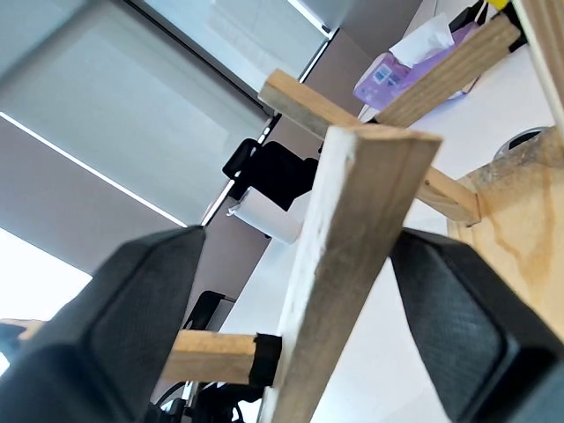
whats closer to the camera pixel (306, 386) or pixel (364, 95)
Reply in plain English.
Pixel (306, 386) and pixel (364, 95) differ in depth, and the closer of them is pixel (306, 386).
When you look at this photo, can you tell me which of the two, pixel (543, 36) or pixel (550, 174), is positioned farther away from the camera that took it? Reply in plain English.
Between pixel (543, 36) and pixel (550, 174), the one lying at greater depth is pixel (550, 174).
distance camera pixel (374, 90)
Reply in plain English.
Measured from the camera, pixel (374, 90) is 0.563 m away.
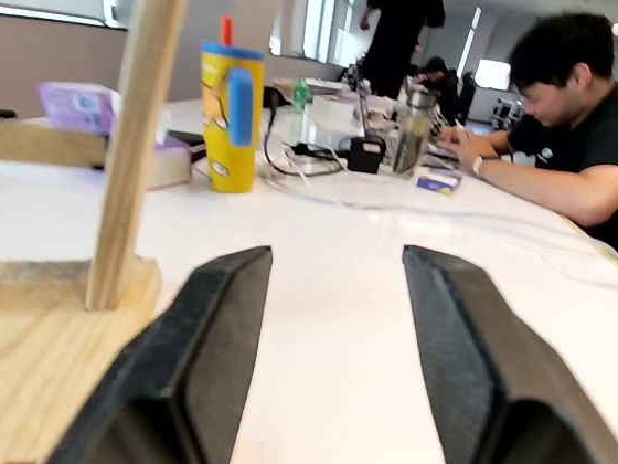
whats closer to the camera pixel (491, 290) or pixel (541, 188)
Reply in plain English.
Pixel (491, 290) and pixel (541, 188) differ in depth, and the closer of them is pixel (491, 290).
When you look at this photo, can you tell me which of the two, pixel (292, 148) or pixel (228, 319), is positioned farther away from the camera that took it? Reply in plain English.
Between pixel (292, 148) and pixel (228, 319), the one lying at greater depth is pixel (292, 148).
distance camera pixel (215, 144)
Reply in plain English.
Measured from the camera, pixel (215, 144) is 0.498 m away.
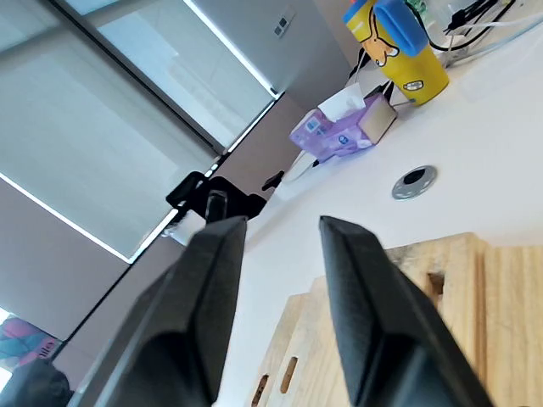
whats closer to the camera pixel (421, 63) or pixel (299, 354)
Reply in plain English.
Pixel (421, 63) and pixel (299, 354) differ in depth, and the closer of them is pixel (299, 354).
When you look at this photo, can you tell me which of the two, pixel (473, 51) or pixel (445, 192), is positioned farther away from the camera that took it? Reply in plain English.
Between pixel (473, 51) and pixel (445, 192), the one lying at greater depth is pixel (473, 51).
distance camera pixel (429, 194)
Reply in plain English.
Measured from the camera, pixel (429, 194) is 0.290 m away.
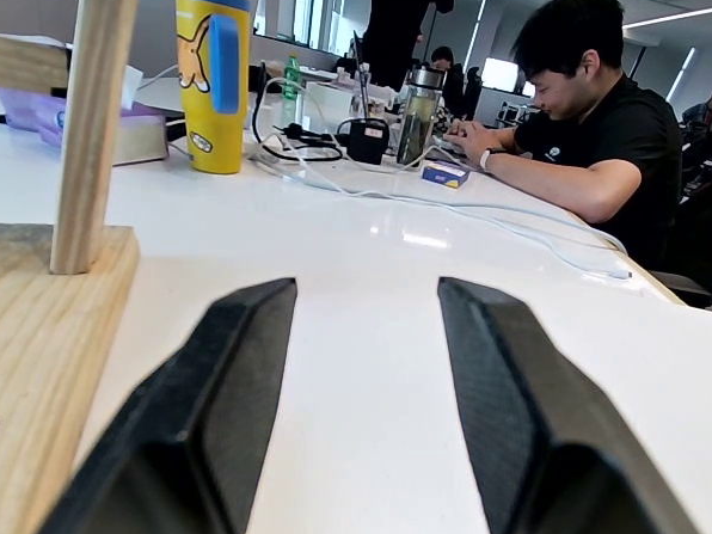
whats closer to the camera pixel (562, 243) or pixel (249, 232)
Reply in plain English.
Pixel (562, 243) and pixel (249, 232) differ in depth, and the closer of them is pixel (249, 232).
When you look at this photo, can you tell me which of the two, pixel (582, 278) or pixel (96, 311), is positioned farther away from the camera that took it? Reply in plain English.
Between pixel (582, 278) and pixel (96, 311), the one lying at greater depth is pixel (582, 278).
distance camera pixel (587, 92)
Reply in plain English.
Measured from the camera, pixel (587, 92) is 0.848 m away.
